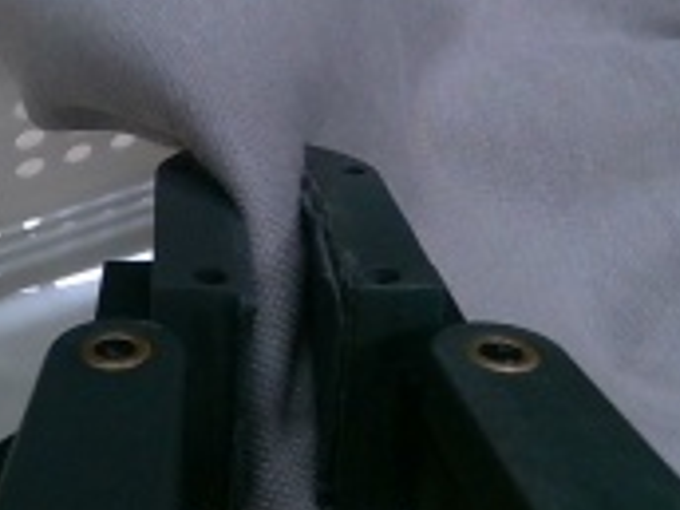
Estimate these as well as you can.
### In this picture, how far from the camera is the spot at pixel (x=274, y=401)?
9.0 centimetres

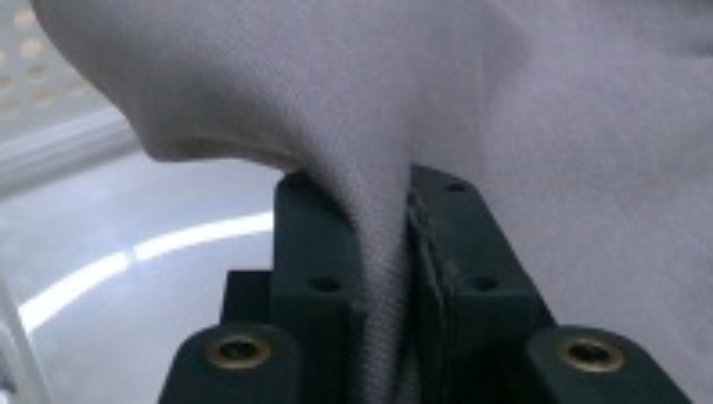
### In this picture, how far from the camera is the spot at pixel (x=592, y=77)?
16.6 centimetres

